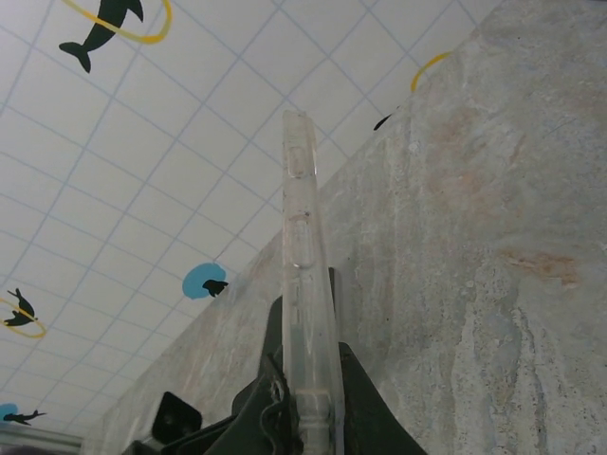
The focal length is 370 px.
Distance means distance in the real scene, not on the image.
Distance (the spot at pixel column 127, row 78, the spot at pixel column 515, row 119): 0.419m
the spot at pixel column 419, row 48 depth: 0.466m
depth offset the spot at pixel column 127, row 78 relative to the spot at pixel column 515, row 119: 0.115m
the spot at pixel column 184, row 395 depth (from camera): 0.541m
